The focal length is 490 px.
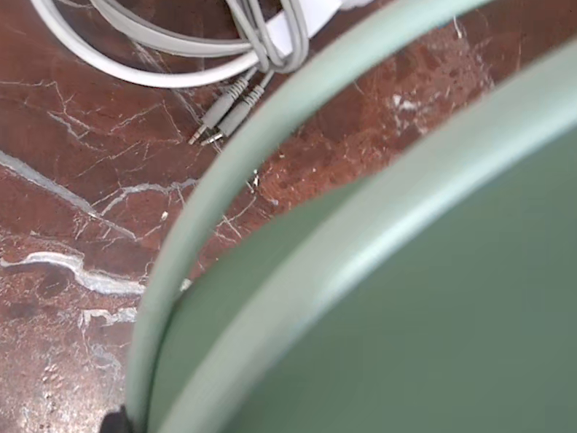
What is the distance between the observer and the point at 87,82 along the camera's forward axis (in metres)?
0.258

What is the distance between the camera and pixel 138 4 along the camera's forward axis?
265 mm

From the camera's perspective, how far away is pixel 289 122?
0.256ft

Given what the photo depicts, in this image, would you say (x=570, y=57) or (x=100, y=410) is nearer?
(x=570, y=57)

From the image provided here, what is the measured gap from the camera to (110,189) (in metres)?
0.268

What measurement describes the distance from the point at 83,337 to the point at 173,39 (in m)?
0.164

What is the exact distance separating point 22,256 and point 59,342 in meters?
0.051

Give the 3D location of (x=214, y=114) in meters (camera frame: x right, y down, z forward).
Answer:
(-0.044, -0.055, 0.283)

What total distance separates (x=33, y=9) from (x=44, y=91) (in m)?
0.045

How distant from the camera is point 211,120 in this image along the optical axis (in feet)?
0.929

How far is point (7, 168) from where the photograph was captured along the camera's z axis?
0.244 meters

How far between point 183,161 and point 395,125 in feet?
0.450

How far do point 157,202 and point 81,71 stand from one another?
0.084 meters

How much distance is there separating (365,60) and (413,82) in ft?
0.915

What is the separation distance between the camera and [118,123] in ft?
0.875

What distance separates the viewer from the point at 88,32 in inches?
10.03

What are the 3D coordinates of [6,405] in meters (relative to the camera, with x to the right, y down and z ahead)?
(-0.158, 0.102, 0.255)

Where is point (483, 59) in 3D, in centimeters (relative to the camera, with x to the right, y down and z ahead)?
(11.8, -9.7, 35.7)

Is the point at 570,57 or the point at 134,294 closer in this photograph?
the point at 570,57

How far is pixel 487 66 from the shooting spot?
0.359 m
